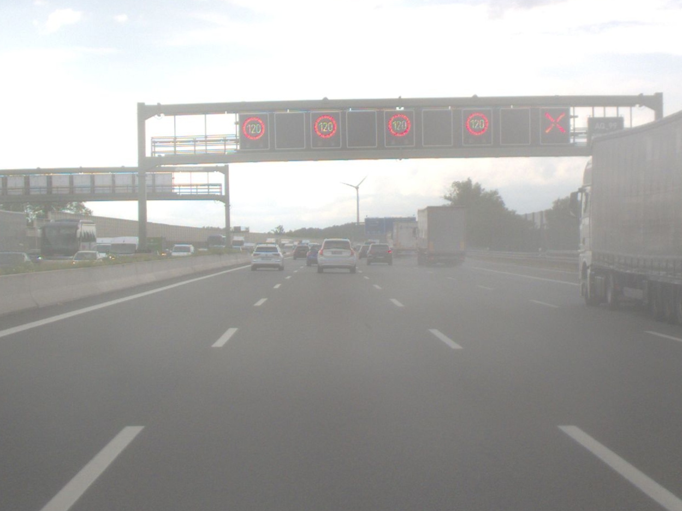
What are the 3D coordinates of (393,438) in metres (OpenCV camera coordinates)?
(0.41, 1.42, 14.67)

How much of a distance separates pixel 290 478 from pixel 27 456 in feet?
7.26

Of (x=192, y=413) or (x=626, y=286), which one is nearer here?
(x=192, y=413)

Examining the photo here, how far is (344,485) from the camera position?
1184 cm

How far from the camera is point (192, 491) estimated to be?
11.4m

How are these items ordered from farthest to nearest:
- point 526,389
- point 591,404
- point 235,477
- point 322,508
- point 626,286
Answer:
point 626,286, point 526,389, point 591,404, point 235,477, point 322,508

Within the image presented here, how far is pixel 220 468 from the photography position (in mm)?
12613

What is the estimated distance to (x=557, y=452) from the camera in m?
13.7

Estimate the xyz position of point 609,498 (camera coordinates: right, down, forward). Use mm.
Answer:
(1609, 1446, 11225)

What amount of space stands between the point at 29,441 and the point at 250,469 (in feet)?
8.14

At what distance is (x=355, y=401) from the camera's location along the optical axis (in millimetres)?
17978

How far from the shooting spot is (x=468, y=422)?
1610 centimetres

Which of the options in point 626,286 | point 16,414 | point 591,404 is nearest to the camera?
point 16,414

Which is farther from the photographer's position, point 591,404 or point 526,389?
point 526,389

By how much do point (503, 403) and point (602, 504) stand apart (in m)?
6.86

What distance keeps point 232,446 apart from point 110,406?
12.3ft

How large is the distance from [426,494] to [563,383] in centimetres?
943

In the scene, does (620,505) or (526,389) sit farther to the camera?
(526,389)

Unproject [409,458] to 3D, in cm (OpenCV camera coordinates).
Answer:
(49, 143, 1328)

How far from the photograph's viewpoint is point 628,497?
11.1 m

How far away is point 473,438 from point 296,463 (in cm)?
224

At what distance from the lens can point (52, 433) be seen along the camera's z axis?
48.8ft

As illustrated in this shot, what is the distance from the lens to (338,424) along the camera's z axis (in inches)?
616
